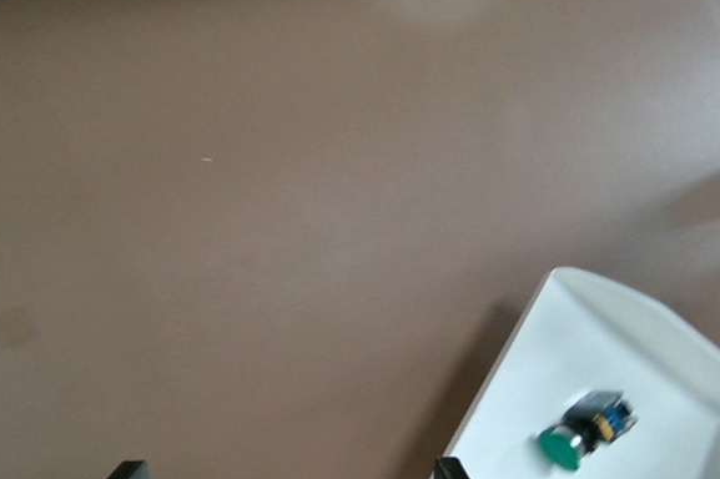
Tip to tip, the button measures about 0.10 metres.
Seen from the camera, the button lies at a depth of 0.46 metres.
